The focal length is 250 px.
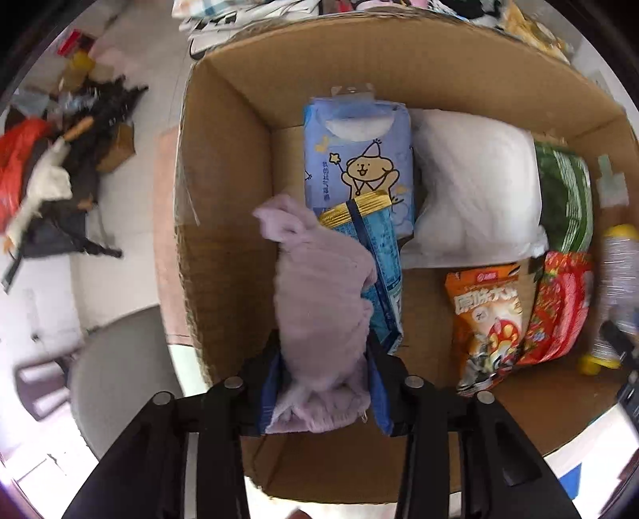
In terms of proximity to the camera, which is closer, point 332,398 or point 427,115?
point 332,398

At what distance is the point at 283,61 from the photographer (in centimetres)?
9.0

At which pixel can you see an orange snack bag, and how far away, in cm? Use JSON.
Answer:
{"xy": [487, 319], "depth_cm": 14.0}

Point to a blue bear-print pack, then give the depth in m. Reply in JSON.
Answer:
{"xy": [360, 160], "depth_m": 0.137}

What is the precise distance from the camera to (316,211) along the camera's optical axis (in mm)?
141

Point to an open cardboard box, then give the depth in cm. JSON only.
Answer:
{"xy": [224, 200], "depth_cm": 11.2}

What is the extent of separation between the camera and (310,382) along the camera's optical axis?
0.090m

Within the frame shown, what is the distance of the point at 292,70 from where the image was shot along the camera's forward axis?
0.323 feet

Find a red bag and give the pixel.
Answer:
[559, 304]

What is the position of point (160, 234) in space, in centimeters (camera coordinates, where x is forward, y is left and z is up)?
(20.4, 16.1, 3.7)

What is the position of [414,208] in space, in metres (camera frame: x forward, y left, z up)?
(0.138, -0.056, 0.038)

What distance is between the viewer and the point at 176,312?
8.40 inches

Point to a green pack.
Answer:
(567, 200)

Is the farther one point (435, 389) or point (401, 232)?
point (401, 232)

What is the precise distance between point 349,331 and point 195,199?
83 mm

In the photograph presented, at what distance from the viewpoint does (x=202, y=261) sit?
0.314 feet

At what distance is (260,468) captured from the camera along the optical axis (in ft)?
0.343

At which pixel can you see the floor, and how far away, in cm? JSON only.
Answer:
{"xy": [143, 219], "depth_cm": 98.0}

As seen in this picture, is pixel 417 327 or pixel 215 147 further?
pixel 417 327

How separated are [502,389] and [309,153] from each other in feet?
0.783

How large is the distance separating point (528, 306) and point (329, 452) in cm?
20.3

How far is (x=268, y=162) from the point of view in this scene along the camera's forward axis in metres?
0.164

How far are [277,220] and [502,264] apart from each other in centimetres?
16.7
